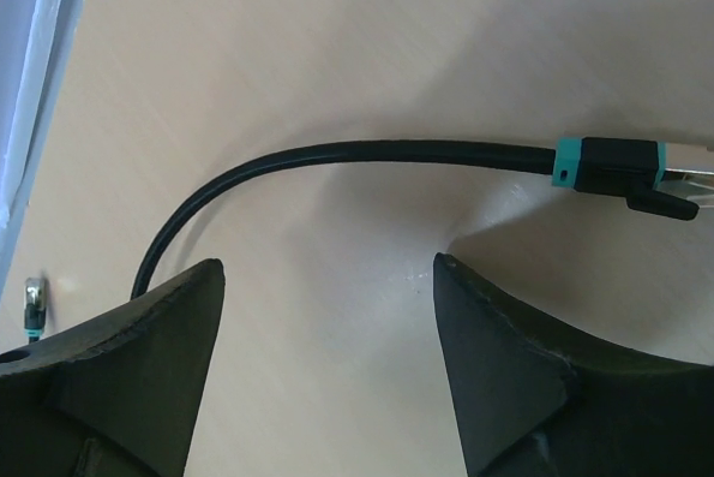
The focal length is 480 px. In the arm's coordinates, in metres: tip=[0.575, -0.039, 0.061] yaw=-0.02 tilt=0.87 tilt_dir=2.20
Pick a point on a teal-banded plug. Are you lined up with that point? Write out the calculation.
Teal-banded plug: pixel (624, 170)
Going straight down, the gripper lands at: (376, 246)
Gap right in the picture ≈ 0.077 m
Gap up in the picture ≈ 0.035 m
Picture right, in the arm's axes = (cos(yaw), sin(yaw)) = (cos(-0.02), sin(-0.02)) = (1.000, -0.020)
Picture up, in the arm's axes = (-sin(yaw), cos(yaw)) = (0.020, 1.000)
Move = gap right * picture right + gap up * picture up = 0.077 * (1.000, -0.020) + 0.035 * (0.020, 1.000) = (0.078, 0.033) m
Target = tip + move = (0.575, -0.039) + (0.078, 0.033) = (0.653, -0.006) m
Length of the move = sqrt(0.078^2 + 0.033^2) = 0.085 m
Lined up (within 0.02 m)? 0.085 >= 0.02, so no
